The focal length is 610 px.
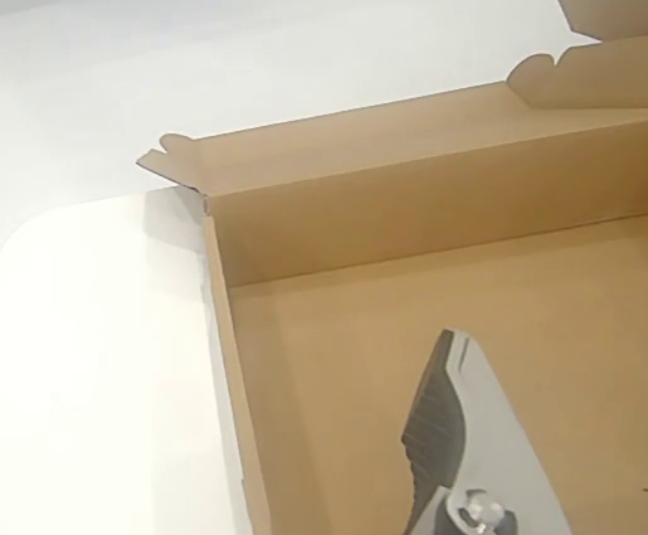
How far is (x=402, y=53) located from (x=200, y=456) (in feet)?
6.092

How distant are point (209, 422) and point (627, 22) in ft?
1.469

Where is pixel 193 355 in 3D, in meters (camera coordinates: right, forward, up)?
(-0.082, 0.382, -0.056)

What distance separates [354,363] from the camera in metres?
0.374

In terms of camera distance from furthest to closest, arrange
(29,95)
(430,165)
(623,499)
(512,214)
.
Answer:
(29,95) > (512,214) > (430,165) > (623,499)

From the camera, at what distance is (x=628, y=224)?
0.455m

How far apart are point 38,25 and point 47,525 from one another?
2.509 meters

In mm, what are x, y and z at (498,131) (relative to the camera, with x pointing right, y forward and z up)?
(108, 431, 86)

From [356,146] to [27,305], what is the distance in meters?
0.258

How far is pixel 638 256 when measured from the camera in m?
0.435

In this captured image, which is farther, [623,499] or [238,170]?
[238,170]

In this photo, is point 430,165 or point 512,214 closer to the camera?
point 430,165

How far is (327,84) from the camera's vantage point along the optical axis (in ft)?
6.259

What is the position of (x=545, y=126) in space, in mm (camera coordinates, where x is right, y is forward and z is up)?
(135, 433, 88)

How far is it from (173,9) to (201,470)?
2.318 metres

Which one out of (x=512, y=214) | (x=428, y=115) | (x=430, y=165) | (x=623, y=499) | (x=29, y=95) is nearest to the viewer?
(x=623, y=499)

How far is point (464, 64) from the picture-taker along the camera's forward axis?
76.60 inches

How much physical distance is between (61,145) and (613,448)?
5.831 ft

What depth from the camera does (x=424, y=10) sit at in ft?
7.084

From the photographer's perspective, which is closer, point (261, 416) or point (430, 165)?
point (261, 416)

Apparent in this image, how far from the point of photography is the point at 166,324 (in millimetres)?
397

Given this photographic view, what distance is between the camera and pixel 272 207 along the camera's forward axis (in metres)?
0.391

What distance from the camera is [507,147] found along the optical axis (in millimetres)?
409
